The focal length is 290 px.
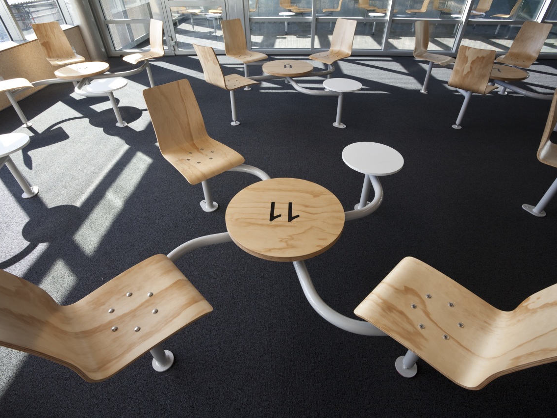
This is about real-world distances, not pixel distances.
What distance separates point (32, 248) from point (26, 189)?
741 mm

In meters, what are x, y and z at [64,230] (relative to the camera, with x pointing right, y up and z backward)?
(-1.60, -0.16, -2.19)

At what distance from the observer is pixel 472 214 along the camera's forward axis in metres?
2.36

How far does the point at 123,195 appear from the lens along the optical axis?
252 cm

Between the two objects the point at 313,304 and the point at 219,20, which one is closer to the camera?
the point at 313,304

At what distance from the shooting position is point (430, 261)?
6.49 feet

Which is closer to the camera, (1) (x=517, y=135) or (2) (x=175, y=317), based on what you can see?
(2) (x=175, y=317)

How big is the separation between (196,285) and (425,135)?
10.0 ft

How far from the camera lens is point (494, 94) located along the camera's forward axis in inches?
174

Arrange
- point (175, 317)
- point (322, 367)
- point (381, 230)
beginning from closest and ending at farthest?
point (175, 317)
point (322, 367)
point (381, 230)

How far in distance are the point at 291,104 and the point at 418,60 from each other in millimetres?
3382

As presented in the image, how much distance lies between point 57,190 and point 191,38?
4.71m

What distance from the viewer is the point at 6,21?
431 centimetres

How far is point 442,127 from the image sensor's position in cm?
357

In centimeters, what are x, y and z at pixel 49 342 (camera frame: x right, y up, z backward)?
(-73, -42, -93)

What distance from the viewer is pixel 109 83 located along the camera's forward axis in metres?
3.32

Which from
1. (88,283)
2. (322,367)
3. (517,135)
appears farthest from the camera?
(517,135)

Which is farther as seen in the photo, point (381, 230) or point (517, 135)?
point (517, 135)

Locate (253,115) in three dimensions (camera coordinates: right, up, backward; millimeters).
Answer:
(-329, 1227, -3817)

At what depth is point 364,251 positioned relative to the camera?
2040 millimetres

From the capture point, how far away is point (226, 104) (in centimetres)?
406

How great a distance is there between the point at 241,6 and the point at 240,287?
5.49 m

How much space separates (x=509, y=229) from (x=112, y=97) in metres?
4.13
